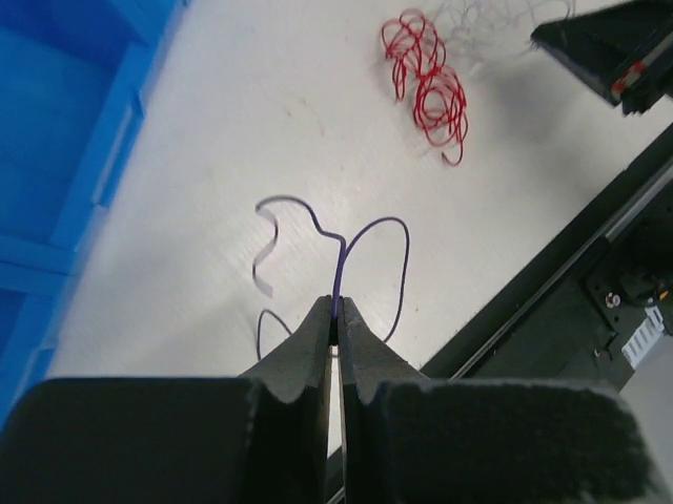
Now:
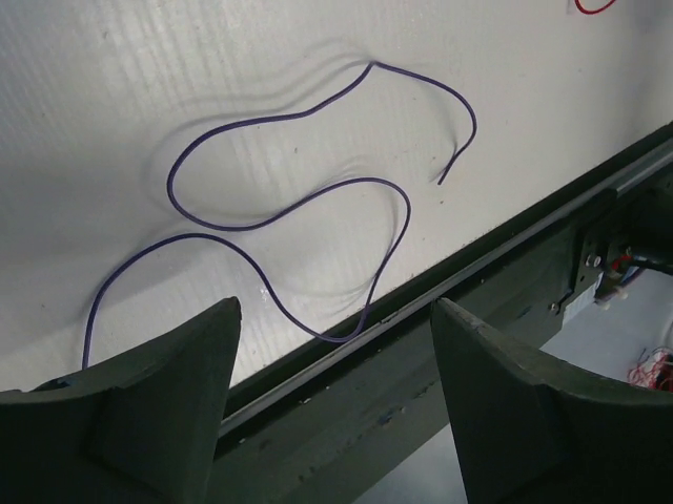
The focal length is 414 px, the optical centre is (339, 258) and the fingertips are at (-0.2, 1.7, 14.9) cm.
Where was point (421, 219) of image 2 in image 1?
[407, 326]
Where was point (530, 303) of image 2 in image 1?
[566, 358]
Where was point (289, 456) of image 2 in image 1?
out of view
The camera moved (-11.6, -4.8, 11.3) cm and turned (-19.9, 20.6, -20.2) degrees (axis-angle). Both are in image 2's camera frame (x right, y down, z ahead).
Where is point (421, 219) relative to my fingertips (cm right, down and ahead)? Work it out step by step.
Same point in image 1: (407, 326)
Lens distortion: small
Corrected for the turn = (407, 326) rotated by (19.9, -20.6, 20.2) degrees = (256, 175)
Parallax in x = 256 - 421 = -165 px
Pixels from centre = 256 - 339 = -83 px
Depth = (focal length * move right - pixels from centre * move ahead) / parallax = (414 * (-11.6) - (-83) * 11.3) / (-165) = (-4802.4 - (-937.9)) / (-165) = -3864.5 / (-165) = 23.4 cm
Right of the camera = (x - centre x) * depth / focal length = (421 - 339) * 23.4 / 414 = 4.6 cm
Down from the camera = (y - centre y) * depth / focal length = (219 - 258) * 23.4 / 414 = -2.2 cm
Offset = (right, down, depth) - fingertips = (4.6, -2.2, 23.4) - (-0.2, 1.7, 14.9) = (4.8, -3.9, 8.5) cm
Would closing now pinch that exact spot? no
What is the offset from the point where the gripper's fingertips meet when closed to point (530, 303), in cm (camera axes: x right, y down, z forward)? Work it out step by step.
Same point in image 1: (566, 358)
Lens distortion: small
Corrected for the turn = (566, 358) rotated by (19.9, -20.6, 20.2) degrees = (378, 249)
Parallax in x = 378 - 530 = -152 px
Pixels from centre = 378 - 339 = 39 px
Depth = (focal length * move right - pixels from centre * move ahead) / parallax = (414 * (-11.6) - 39 * 11.3) / (-152) = (-4802.4 - 440.7) / (-152) = -5243.1 / (-152) = 34.5 cm
Right of the camera ~ 16.1 cm
Down from the camera ~ 3.8 cm
Offset = (right, down, depth) - fingertips = (16.1, 3.8, 34.5) - (-0.2, 1.7, 14.9) = (16.3, 2.1, 19.6) cm
Would closing now pinch that exact spot? no
